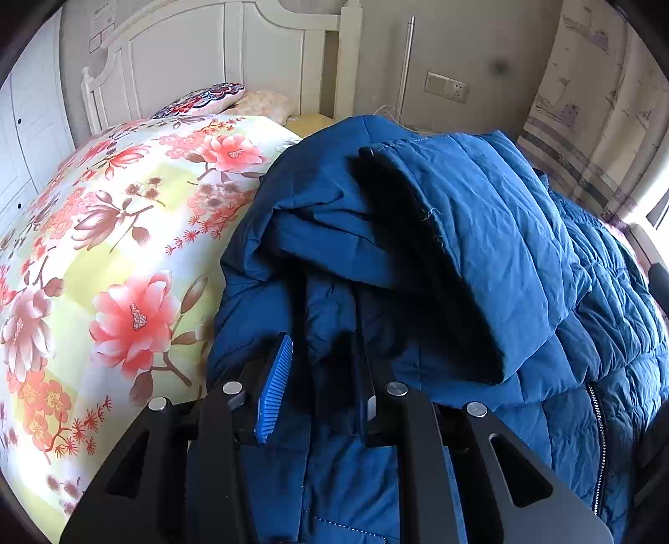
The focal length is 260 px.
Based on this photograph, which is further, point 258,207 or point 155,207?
point 155,207

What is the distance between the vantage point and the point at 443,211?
0.097m

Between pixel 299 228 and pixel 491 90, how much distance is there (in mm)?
1079

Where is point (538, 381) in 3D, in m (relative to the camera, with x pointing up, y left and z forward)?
(-0.053, -0.106, 0.096)

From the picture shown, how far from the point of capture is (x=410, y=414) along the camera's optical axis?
0.065 metres

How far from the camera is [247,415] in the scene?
66 millimetres

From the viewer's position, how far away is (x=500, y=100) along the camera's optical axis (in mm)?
678

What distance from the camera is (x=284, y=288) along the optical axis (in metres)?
0.128

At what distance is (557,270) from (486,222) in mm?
50

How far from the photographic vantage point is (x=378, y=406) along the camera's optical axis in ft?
0.239

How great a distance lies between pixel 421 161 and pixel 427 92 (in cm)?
94.6

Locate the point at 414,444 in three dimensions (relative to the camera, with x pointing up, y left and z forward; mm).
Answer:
(-42, -20, 54)

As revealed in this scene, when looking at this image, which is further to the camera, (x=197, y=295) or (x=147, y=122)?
(x=147, y=122)

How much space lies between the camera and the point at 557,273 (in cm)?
9.3

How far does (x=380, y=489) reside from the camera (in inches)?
3.24

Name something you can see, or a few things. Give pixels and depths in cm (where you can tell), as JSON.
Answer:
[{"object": "floral quilt", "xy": [126, 234], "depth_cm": 16.5}, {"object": "curtain", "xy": [586, 105]}, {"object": "white headboard", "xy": [218, 55]}, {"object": "large blue quilted jacket", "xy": [481, 218], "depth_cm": 9.6}]

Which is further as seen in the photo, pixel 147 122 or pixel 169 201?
pixel 147 122

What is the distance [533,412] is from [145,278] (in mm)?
270
